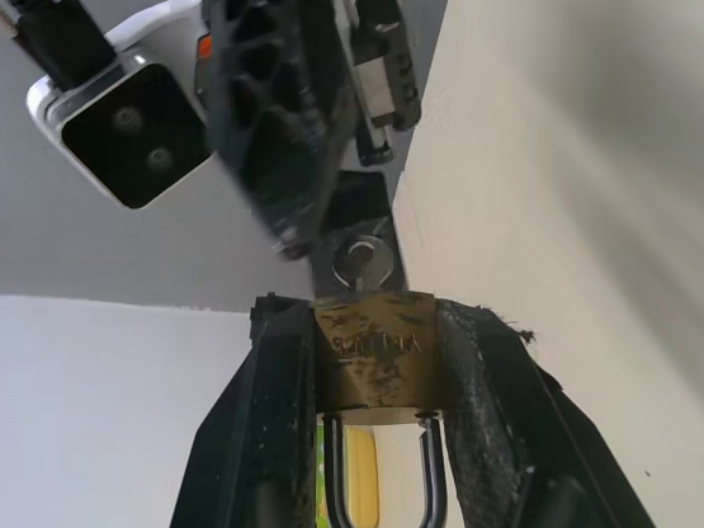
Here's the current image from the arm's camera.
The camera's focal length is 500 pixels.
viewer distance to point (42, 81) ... 13.9 centimeters
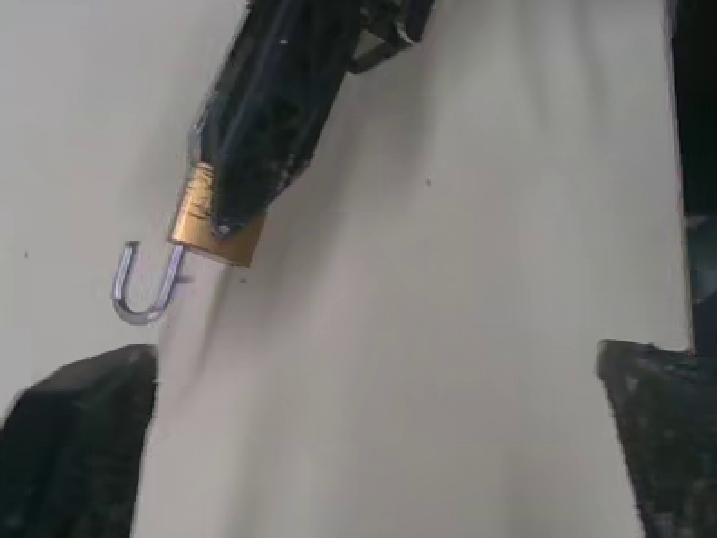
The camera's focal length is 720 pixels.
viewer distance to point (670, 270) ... 21.9 centimeters
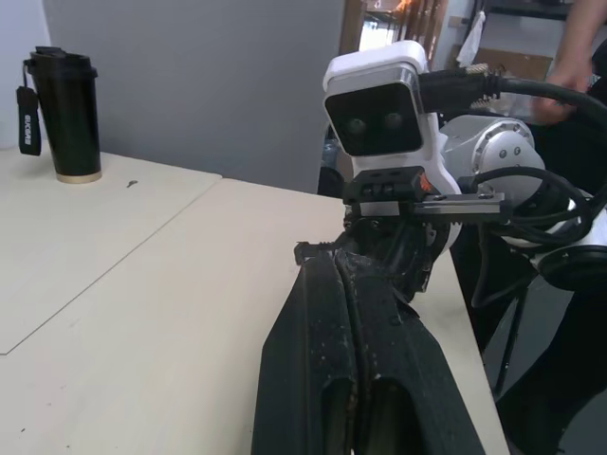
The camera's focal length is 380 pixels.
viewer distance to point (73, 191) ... 57.1 centimeters
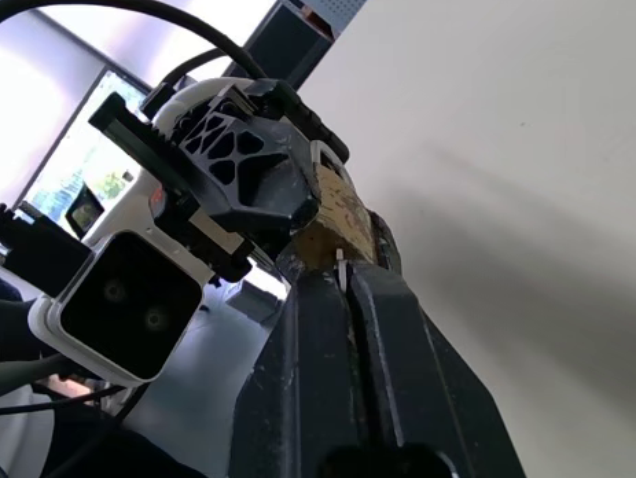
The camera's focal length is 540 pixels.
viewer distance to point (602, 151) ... 27.0 centimeters
